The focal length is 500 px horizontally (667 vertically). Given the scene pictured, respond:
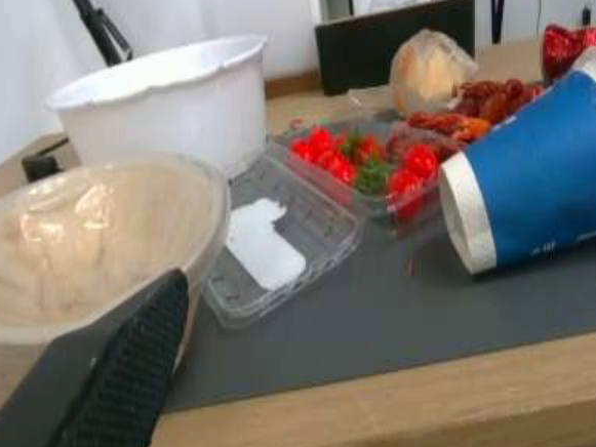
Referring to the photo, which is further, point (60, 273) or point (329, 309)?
point (60, 273)

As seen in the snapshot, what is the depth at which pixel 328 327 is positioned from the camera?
11.10 inches

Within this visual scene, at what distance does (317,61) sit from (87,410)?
0.726 meters

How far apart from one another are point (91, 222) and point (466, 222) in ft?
0.823

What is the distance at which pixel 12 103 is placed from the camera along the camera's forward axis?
2.805 feet

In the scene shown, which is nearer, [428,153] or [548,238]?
[548,238]

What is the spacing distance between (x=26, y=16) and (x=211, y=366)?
713mm

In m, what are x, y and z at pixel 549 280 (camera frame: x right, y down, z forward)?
(0.142, 0.024, 0.267)

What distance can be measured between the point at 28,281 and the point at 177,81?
176 mm

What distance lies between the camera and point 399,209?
340 mm

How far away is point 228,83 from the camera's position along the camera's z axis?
18.35 inches

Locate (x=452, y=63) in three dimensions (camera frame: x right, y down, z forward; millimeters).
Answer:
(166, -127, 517)

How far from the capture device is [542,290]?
0.263 metres

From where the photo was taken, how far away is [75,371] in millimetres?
88

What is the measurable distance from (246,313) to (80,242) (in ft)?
0.436

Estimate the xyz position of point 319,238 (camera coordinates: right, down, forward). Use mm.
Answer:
(17, 8, 351)

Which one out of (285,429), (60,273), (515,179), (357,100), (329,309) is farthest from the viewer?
(357,100)

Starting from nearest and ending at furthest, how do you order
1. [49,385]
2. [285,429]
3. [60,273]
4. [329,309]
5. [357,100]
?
[49,385], [285,429], [329,309], [60,273], [357,100]

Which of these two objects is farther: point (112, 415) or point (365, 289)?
point (365, 289)

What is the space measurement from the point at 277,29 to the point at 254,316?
1.747 ft

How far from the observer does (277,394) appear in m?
0.250

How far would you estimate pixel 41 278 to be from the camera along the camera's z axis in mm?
331

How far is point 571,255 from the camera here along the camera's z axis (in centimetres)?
28.1
